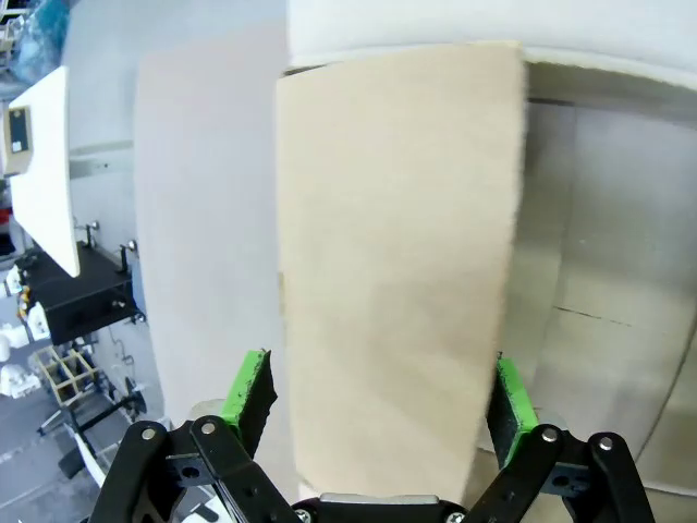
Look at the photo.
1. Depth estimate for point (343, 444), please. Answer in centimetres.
Roughly 18.3 cm.
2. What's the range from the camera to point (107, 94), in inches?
Roughly 77.1 in.
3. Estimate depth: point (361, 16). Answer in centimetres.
Roughly 13.0 cm.
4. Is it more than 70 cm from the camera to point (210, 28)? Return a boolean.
True
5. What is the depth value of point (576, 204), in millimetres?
Roughly 199 mm.
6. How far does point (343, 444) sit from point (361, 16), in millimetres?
Roughly 191 mm.
